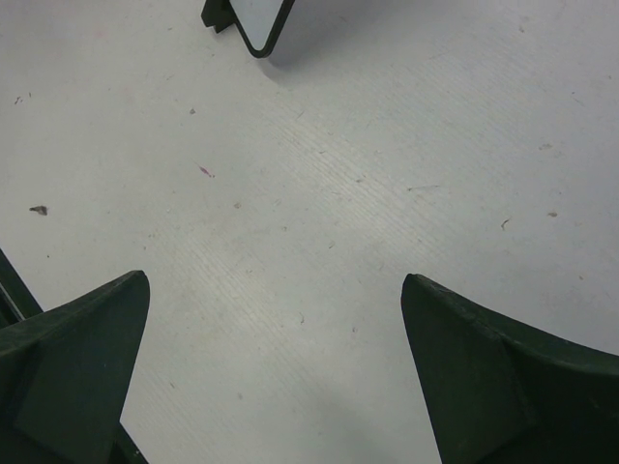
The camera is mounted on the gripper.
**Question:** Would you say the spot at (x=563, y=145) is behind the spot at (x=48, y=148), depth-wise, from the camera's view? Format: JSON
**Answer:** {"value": false}

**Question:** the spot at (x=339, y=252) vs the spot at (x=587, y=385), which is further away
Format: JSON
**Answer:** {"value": "spot at (x=339, y=252)"}

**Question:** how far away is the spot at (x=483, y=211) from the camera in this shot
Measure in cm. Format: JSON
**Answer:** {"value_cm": 29.2}

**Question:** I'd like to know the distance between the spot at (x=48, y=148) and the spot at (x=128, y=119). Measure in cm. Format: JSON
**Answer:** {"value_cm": 9.1}

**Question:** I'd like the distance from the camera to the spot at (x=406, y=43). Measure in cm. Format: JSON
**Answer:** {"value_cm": 31.9}

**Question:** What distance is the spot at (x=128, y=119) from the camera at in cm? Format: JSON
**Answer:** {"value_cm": 36.7}

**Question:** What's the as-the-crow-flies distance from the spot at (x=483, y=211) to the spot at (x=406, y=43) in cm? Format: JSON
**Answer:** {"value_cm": 13.8}

